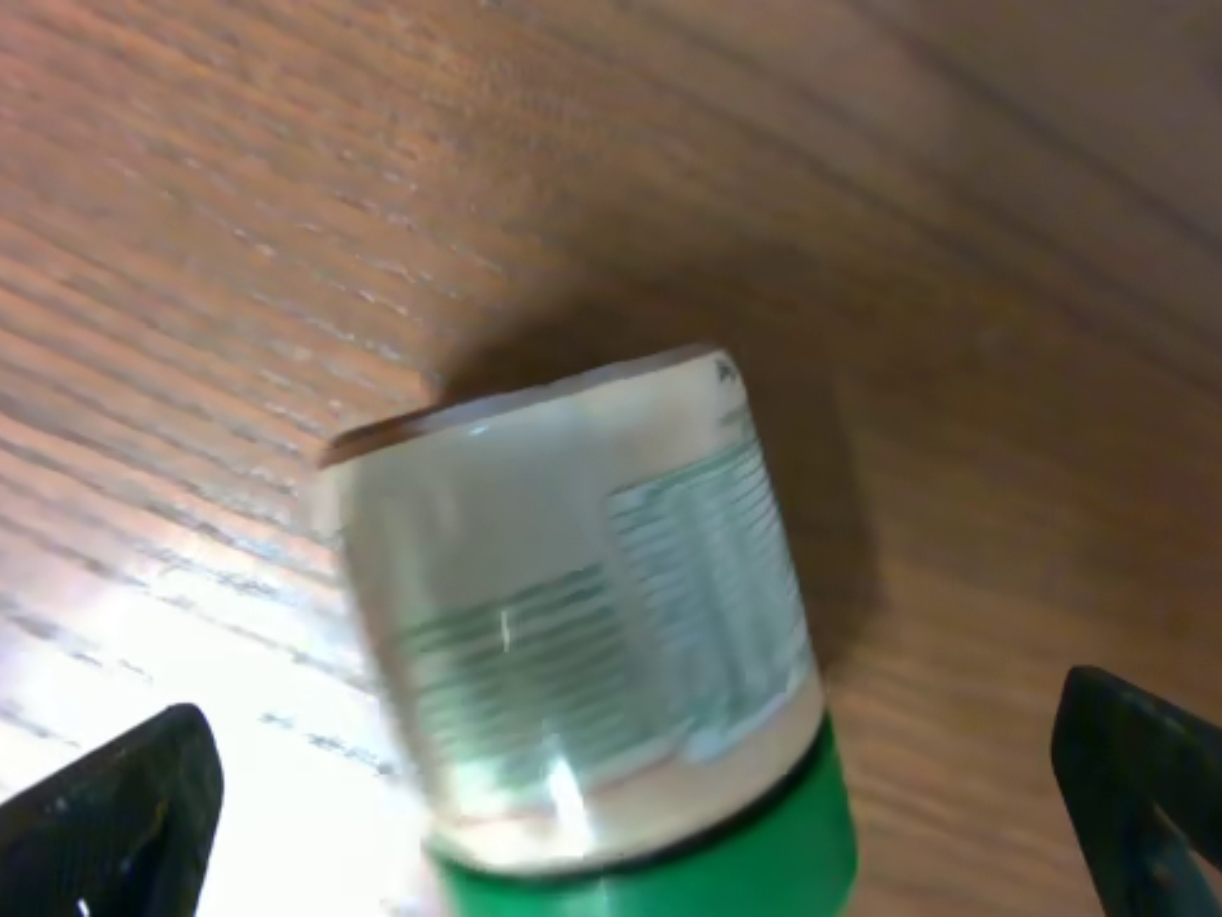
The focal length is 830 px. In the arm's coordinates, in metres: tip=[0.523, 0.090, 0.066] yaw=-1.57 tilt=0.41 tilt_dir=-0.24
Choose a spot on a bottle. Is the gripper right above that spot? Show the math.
Bottle: at (586, 640)
Going straight down, the gripper lands at: (608, 731)
Offset right in the picture ≈ -0.003 m
Offset up in the picture ≈ 0.011 m
Picture right, in the arm's axes = (cos(yaw), sin(yaw)) = (cos(-1.57), sin(-1.57)) = (0.001, -1.000)
Picture up, in the arm's axes = (-sin(yaw), cos(yaw)) = (1.000, 0.001)
Move = offset right × picture right + offset up × picture up = -0.003 × (0.001, -1.000) + 0.011 × (1.000, 0.001) = (0.011, 0.003) m
Goal = tip + move = (0.523, 0.090) + (0.011, 0.003) = (0.534, 0.093) m
Distance to move = √(0.011² + 0.003²) = 0.011 m
Lined up (within 0.02 m)? 0.011 < 0.02, so yes
